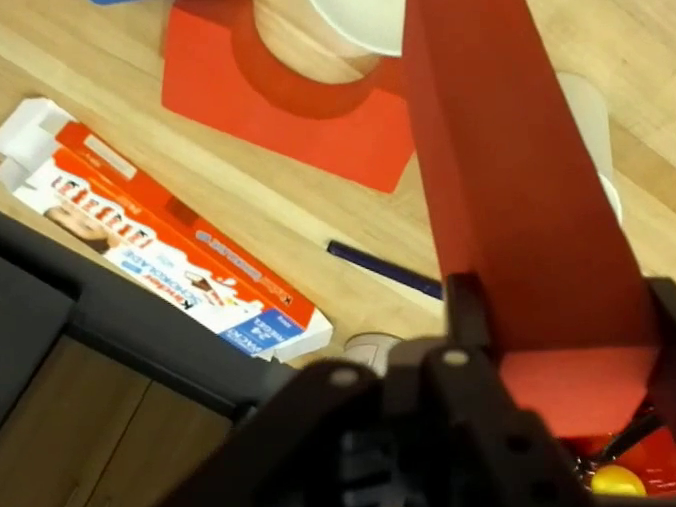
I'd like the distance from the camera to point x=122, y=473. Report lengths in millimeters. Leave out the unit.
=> 2554
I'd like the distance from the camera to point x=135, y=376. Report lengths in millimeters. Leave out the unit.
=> 2757
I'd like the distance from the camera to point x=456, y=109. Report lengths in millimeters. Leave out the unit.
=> 191
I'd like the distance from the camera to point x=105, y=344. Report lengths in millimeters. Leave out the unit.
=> 2764
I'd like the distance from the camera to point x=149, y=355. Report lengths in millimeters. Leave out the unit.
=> 2746
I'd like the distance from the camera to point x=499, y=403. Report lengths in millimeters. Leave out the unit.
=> 106
